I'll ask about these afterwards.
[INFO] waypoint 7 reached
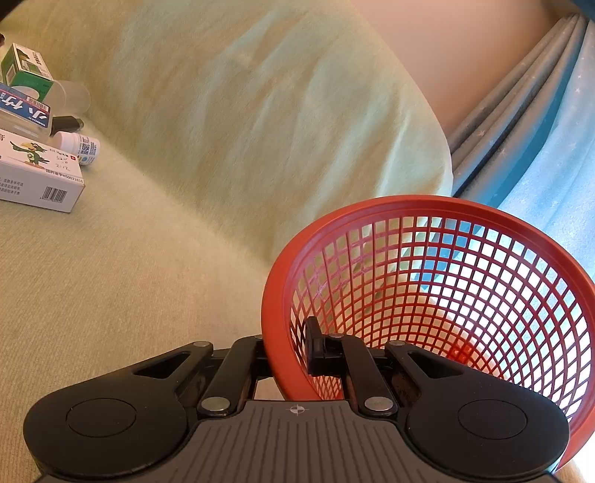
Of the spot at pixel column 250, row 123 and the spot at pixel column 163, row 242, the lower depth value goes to the spot at pixel column 163, row 242.
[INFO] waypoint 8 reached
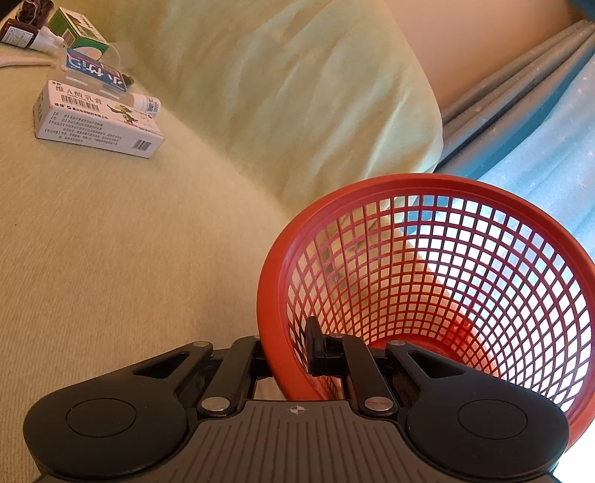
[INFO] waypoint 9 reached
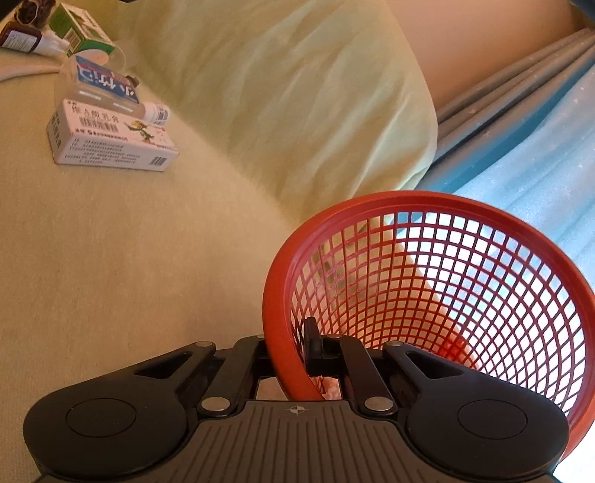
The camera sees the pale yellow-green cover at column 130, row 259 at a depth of 0.159 m.
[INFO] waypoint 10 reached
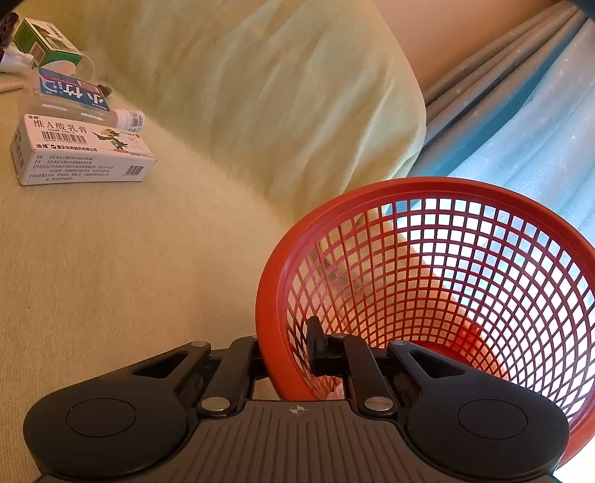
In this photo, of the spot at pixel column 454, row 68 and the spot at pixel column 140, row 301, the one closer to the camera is the spot at pixel column 140, row 301.
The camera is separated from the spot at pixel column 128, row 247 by 0.166 m.
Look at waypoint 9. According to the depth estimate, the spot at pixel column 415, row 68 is 0.462 m from the camera.
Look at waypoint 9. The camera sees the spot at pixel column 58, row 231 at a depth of 0.114 m.
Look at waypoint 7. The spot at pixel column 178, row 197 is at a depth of 0.411 m.
